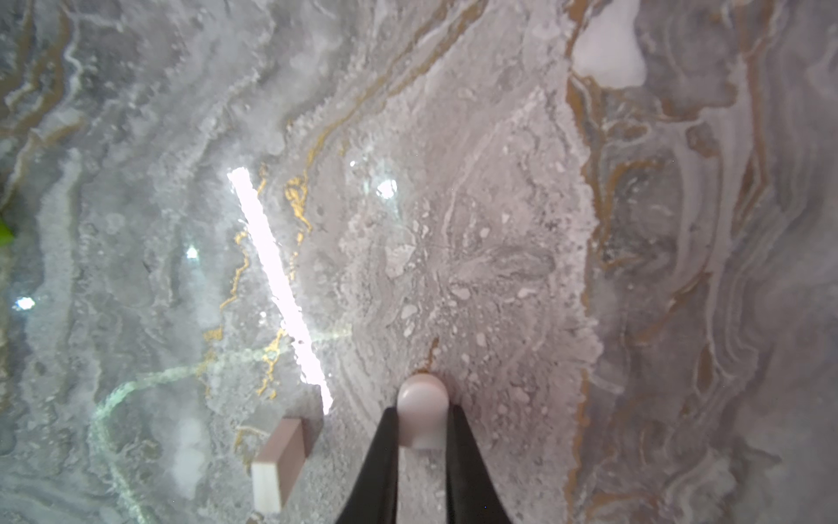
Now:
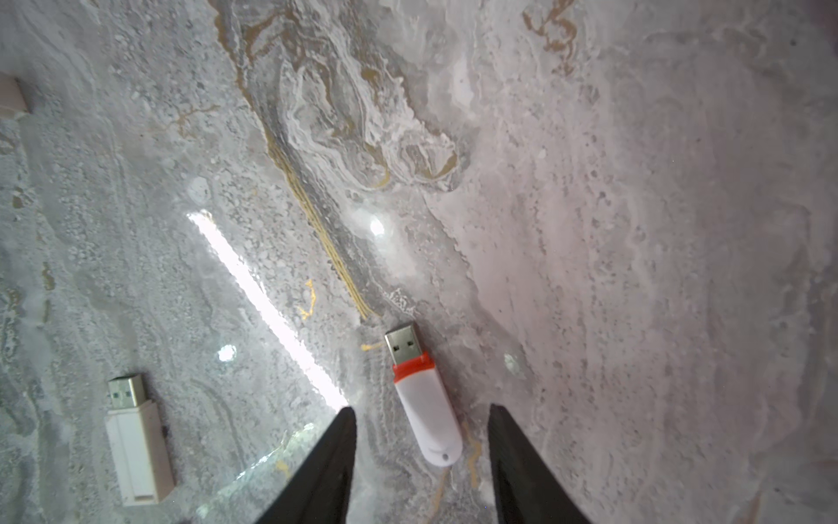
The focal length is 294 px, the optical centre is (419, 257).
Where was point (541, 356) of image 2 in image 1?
out of view
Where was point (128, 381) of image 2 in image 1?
out of view
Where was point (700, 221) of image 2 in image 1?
out of view
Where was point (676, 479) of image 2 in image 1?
out of view
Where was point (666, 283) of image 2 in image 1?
out of view
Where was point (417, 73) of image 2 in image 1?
out of view
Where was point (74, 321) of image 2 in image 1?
out of view
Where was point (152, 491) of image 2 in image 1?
out of view
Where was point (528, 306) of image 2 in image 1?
out of view
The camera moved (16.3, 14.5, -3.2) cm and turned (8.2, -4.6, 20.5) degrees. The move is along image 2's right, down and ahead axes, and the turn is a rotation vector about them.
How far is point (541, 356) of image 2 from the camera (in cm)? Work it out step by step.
Match in image 1: out of view, so can't triangulate
Depth by eye ≈ 12.0 cm
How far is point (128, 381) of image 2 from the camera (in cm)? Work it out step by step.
Match in image 1: out of view, so can't triangulate
Depth by eye ≈ 12.7 cm
